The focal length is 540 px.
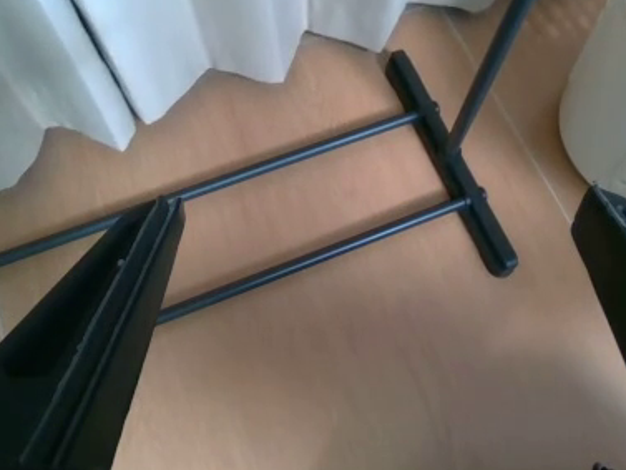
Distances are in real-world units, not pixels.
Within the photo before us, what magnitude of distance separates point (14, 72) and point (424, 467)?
28.42 inches

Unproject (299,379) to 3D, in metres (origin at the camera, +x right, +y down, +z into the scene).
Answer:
(-0.018, 0.192, 0.727)

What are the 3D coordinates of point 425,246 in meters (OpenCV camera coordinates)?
(0.165, 0.016, 0.794)

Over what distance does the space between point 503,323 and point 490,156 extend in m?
0.265

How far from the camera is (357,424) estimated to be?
0.706 metres

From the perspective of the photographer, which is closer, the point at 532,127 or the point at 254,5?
the point at 254,5

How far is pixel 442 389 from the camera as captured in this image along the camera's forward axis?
28.41 inches

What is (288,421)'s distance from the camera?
2.326 ft

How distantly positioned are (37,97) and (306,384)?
53.1 cm

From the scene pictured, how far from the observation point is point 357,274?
0.780 meters

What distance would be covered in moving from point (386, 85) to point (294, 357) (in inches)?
18.26

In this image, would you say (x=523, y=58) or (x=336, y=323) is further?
(x=523, y=58)

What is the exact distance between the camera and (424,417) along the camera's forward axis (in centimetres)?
70.8

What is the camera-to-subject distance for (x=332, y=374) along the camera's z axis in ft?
2.395

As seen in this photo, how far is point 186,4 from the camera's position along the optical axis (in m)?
0.727

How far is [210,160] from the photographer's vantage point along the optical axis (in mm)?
842

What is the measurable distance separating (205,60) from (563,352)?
677 mm

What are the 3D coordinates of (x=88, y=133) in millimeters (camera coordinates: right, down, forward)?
(-329, -150, 810)

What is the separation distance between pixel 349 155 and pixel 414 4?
1.062 feet

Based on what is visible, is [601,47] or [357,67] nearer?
[601,47]

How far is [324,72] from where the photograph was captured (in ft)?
2.955
